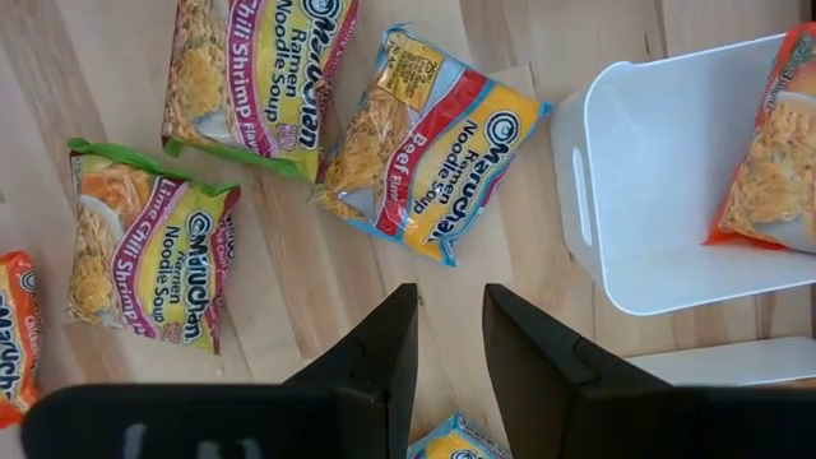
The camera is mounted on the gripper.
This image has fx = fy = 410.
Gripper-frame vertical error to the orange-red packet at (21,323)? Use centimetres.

10.4 down

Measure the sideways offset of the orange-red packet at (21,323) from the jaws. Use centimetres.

28.6 to the left

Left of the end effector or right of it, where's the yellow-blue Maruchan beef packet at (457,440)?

right

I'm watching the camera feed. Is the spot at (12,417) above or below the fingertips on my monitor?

below

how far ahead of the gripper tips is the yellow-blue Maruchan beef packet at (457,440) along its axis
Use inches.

5.4

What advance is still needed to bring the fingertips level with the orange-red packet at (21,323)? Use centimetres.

15.0

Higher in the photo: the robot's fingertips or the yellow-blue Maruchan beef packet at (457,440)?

the robot's fingertips

